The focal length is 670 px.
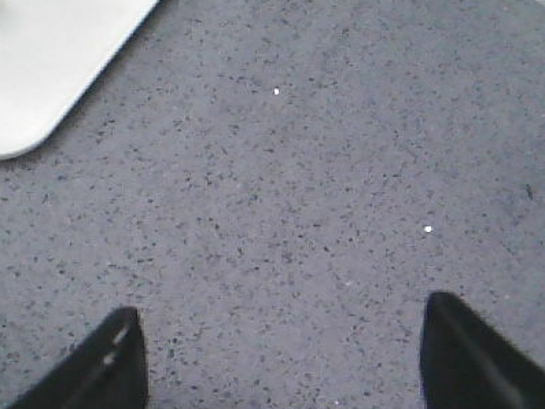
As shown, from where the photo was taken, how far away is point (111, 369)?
0.306 feet

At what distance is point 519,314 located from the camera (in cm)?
39.2

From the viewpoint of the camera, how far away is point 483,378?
87 millimetres

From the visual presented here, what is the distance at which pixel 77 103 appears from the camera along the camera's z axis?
0.351 meters

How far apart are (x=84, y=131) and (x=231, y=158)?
7.8 cm

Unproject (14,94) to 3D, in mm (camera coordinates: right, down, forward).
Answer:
(-129, -56, 339)

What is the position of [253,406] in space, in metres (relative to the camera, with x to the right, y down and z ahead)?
(-0.009, 0.093, 0.316)

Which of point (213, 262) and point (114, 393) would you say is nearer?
point (114, 393)

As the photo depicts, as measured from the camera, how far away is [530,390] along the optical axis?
8.3cm

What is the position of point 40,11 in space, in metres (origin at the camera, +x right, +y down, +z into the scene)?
(-0.126, -0.105, 0.365)

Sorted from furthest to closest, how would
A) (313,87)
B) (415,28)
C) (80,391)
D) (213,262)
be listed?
(415,28) > (313,87) > (213,262) > (80,391)

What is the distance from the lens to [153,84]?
373 millimetres

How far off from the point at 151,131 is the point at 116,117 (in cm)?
2.0

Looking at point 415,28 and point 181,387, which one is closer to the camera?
point 181,387

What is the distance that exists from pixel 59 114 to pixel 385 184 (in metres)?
0.188

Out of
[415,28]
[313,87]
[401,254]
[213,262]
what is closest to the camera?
[213,262]

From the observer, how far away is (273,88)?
0.402 metres

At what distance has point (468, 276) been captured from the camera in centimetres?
39.1

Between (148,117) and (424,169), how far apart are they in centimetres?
17.2

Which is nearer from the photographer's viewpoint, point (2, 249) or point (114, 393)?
point (114, 393)

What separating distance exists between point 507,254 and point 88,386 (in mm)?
361

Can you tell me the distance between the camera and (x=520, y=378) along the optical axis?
0.086m

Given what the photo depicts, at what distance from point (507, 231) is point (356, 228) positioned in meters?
0.105
